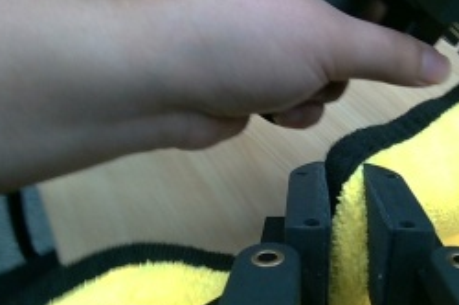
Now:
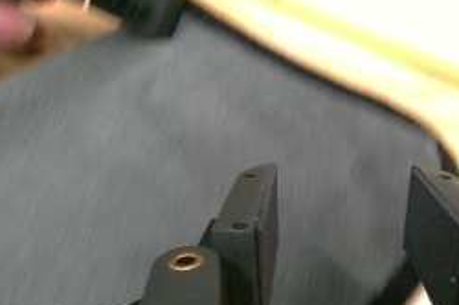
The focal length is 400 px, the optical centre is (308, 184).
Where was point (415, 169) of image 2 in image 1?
moved
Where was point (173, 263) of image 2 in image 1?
on the gripper
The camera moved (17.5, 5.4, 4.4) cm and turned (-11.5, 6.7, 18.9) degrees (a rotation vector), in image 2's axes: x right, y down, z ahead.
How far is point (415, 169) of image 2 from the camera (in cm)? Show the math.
Same point in image 1: it moved, so can't triangulate
Estimated depth ~ 10.3 cm
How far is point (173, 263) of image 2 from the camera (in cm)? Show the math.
Same point in image 1: it moves with the camera, so can't triangulate
Estimated depth ~ 7.0 cm
